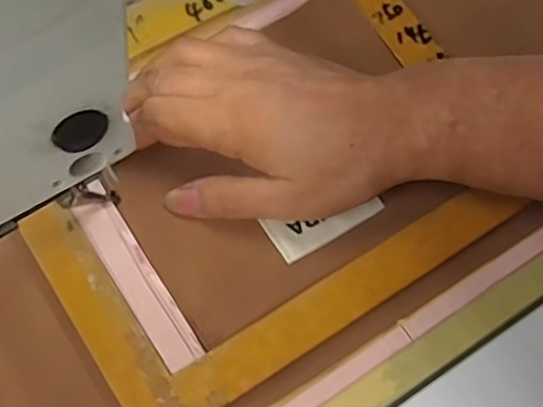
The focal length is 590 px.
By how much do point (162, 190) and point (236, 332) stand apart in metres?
0.08

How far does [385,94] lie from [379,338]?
0.374 ft

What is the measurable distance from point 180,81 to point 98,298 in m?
0.11

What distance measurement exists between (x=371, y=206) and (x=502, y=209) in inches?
2.59

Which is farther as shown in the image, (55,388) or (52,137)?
(55,388)

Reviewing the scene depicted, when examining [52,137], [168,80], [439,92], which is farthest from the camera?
[168,80]

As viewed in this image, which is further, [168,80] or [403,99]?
[168,80]

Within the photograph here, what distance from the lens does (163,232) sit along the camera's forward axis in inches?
11.97

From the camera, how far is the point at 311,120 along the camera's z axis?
0.903 feet

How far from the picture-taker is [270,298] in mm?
288

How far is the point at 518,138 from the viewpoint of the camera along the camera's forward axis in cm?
25.2

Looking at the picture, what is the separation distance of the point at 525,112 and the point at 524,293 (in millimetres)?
94

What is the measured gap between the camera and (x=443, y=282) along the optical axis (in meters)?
0.29

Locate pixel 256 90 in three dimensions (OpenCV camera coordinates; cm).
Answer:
(-0.6, -5.2, 28.7)

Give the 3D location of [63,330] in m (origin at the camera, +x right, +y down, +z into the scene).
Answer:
(-0.098, 0.061, 0.288)

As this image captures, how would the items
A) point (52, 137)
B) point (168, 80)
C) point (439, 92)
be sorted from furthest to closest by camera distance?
point (168, 80), point (439, 92), point (52, 137)

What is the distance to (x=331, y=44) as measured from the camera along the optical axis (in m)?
0.34

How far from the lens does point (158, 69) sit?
304 millimetres

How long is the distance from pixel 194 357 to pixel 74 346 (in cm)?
5.7

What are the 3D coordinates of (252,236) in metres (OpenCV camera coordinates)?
(-0.009, 0.017, 0.302)

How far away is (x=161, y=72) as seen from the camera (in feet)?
0.99

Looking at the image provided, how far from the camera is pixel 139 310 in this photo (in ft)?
0.94

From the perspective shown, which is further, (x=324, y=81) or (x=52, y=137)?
(x=324, y=81)
